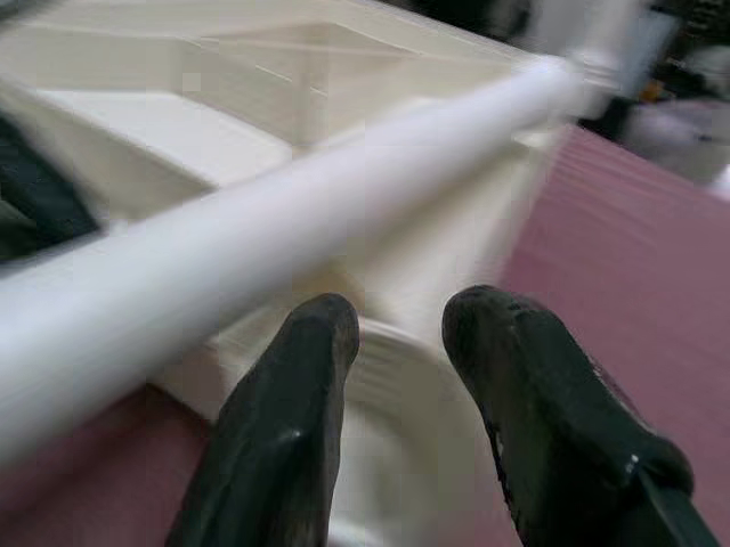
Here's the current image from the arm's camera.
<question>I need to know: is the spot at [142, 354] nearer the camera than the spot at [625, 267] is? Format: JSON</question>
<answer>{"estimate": true}</answer>
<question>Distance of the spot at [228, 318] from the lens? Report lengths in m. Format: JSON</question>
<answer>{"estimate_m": 0.115}</answer>
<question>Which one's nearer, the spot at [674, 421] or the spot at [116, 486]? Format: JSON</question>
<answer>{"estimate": "spot at [116, 486]"}</answer>
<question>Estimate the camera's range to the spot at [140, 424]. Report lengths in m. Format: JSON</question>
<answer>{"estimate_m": 0.135}</answer>
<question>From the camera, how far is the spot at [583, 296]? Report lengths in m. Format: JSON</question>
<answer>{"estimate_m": 0.242}</answer>
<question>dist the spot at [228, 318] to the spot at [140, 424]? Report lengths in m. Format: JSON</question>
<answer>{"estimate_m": 0.050}</answer>
